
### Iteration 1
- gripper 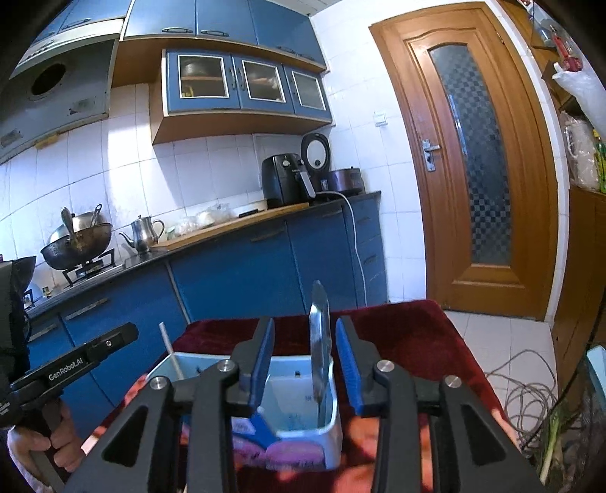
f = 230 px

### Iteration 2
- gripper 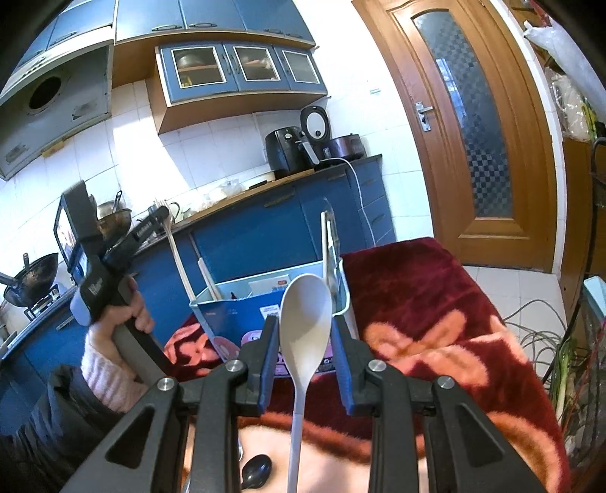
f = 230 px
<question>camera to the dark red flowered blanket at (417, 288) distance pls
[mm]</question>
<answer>Its depth is about 329 millimetres.</answer>
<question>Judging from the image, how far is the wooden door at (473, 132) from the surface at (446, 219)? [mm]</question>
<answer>Best guess: 567 millimetres.</answer>
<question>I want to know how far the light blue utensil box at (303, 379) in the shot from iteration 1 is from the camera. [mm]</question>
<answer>About 196 millimetres from the camera.</answer>
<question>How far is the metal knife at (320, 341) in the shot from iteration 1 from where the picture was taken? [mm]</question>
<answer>Roughly 177 millimetres from the viewpoint.</answer>
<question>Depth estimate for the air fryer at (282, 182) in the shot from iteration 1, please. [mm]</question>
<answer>It's 1109 millimetres away.</answer>
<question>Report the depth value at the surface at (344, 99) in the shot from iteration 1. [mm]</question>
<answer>Maybe 1249 millimetres.</answer>
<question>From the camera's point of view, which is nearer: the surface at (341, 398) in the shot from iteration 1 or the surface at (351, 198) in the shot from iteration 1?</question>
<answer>The nearer one is the surface at (341, 398) in the shot from iteration 1.</answer>
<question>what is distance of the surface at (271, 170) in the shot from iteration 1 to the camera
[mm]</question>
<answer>About 1122 millimetres.</answer>
